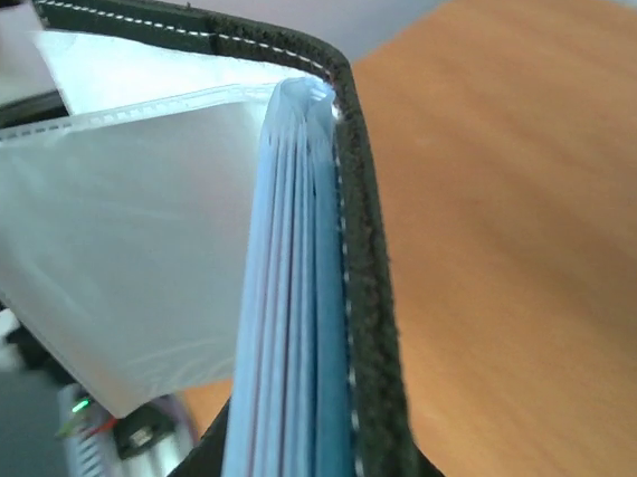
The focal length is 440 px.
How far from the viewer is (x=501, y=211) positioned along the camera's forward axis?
1.510 feet

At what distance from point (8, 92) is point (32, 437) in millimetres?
409

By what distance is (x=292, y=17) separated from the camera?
65.6 cm

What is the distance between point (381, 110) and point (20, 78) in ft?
1.50

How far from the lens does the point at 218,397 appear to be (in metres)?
0.43

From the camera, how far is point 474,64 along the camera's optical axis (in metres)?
0.58

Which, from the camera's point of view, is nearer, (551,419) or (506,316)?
(551,419)

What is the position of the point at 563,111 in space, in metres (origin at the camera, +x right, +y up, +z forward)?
(0.278, 0.144, 0.502)

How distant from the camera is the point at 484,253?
44.2cm

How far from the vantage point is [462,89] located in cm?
56.5

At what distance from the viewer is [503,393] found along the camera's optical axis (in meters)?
0.37

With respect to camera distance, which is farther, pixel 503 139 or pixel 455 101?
pixel 455 101

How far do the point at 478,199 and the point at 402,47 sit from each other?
294 millimetres

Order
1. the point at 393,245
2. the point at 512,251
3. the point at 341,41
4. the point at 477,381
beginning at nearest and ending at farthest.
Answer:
the point at 477,381, the point at 512,251, the point at 393,245, the point at 341,41

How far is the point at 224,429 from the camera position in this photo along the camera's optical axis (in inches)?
2.51

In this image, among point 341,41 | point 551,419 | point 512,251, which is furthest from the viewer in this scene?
point 341,41

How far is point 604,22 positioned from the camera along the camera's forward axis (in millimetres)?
552

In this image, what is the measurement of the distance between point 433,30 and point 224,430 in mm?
691

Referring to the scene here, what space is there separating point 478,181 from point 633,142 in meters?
0.15

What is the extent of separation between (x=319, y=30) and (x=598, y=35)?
1.259 feet

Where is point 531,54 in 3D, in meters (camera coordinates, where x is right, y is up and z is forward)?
(0.270, 0.235, 0.561)

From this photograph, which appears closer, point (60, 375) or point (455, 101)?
point (60, 375)

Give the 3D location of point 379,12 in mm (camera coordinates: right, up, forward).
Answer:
(102, 378, 731)
